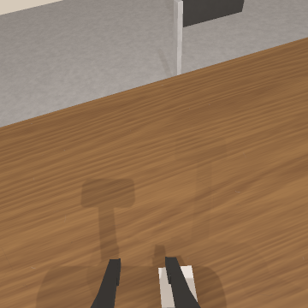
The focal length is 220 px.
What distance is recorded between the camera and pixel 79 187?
24.4cm

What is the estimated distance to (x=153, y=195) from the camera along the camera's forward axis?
0.764 ft

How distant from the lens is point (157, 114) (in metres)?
0.311

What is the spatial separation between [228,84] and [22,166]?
0.311 metres

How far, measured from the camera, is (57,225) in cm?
21.8

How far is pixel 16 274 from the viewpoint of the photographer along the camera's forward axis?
7.52 inches

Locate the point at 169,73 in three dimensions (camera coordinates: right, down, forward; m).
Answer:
(0.125, -0.725, 2.001)

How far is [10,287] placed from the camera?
185 mm

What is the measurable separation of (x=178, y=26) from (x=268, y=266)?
1450mm

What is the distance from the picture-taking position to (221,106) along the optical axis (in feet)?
1.025

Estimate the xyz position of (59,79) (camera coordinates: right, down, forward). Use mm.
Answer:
(-913, -709, 2071)

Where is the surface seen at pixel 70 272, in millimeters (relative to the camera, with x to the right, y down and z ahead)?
(-74, 104, 190)

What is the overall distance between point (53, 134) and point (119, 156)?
10.8cm

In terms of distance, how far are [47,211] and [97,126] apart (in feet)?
0.428

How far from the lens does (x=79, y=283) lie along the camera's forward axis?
0.185 meters

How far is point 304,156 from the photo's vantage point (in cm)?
25.2
